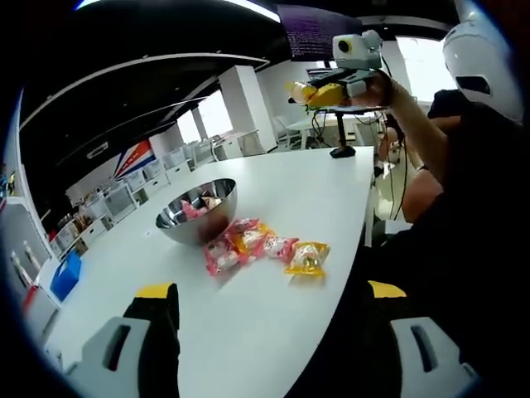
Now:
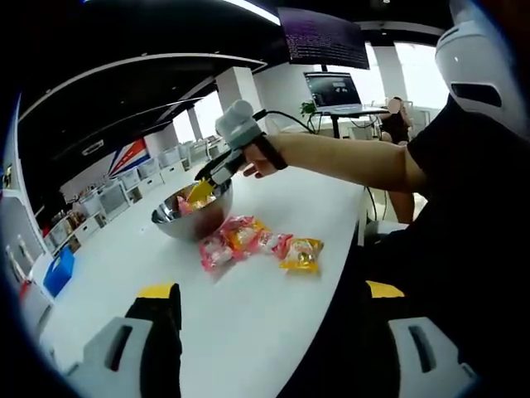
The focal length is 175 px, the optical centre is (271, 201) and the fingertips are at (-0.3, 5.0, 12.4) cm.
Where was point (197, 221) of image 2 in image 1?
[202, 225]
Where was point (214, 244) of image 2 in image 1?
[219, 248]
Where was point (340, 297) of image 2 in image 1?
[346, 302]
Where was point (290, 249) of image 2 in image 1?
[295, 254]
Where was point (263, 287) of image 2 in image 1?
[268, 293]
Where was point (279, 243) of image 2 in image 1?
[285, 247]
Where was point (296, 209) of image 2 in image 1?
[302, 211]
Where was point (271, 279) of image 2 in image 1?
[276, 284]
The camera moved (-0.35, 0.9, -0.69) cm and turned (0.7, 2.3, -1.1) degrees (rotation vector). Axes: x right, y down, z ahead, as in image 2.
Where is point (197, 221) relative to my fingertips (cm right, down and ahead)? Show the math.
Match in image 1: (202, 225)
Lens distortion: small
Without the rotation = (202, 225) rotated by (-0.7, -2.3, 1.1) degrees = (193, 226)
Shift in y = 226 − 221 = 5 px, too small to triangulate
Estimated depth ≈ 28.5 cm
Right of the camera ≈ -12.9 cm
Down from the camera ≈ 3.5 cm
Offset = (right, down, depth) − fingertips = (-12.9, 3.5, 28.5) − (-0.3, 5.0, 12.4) = (-12.6, -1.5, 16.1) cm
Between the fingers? no
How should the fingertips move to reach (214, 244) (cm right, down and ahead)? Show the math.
Match in image 1: (219, 248)
Lens distortion: small
Without the rotation = (219, 248) rotated by (-0.7, -2.3, 1.1) degrees = (210, 250)
Shift in y = 250 − 244 = 6 px, too small to triangulate
Estimated depth ≈ 30.0 cm
Right of the camera ≈ -10.4 cm
Down from the camera ≈ 7.7 cm
Offset = (right, down, depth) − fingertips = (-10.4, 7.7, 30.0) − (-0.3, 5.0, 12.4) = (-10.1, 2.7, 17.6) cm
Between the fingers? no
